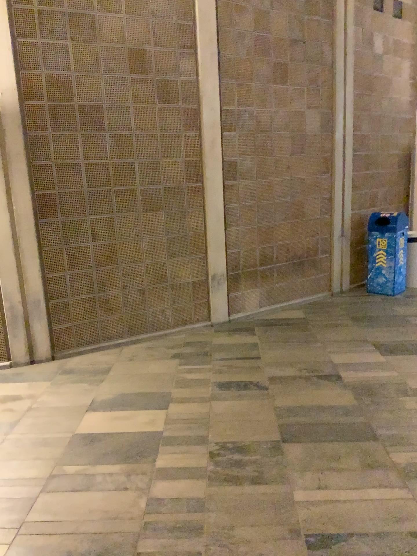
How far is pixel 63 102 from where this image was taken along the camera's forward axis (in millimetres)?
4082

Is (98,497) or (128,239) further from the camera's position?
(128,239)

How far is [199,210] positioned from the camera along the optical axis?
4879mm

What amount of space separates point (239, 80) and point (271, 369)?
299 centimetres

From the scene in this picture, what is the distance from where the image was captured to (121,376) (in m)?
3.94

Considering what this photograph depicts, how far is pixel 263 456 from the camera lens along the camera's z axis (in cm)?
272

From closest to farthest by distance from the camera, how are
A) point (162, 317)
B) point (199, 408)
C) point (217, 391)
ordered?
1. point (199, 408)
2. point (217, 391)
3. point (162, 317)

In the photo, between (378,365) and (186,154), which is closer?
(378,365)

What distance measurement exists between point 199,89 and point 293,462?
3.60 metres

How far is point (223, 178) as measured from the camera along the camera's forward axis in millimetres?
4941

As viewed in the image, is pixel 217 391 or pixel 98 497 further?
pixel 217 391

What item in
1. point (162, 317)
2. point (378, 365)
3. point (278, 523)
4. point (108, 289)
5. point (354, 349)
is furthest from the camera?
point (162, 317)

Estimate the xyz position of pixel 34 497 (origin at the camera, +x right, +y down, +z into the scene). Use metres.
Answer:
(-0.92, 1.20, 2.46)

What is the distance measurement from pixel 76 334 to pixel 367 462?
2925 mm

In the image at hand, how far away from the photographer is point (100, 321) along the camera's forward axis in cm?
459

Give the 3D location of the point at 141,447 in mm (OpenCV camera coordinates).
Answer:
(-415, 1096, 2877)

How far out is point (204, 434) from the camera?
2.99m

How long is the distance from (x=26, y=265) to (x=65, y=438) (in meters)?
1.76

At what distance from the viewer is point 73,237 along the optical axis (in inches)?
171

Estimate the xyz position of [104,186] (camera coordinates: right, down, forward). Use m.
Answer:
(-0.98, -0.81, 4.38)

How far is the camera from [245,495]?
2396mm

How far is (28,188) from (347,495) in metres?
3.38

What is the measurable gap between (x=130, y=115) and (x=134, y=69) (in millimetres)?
414
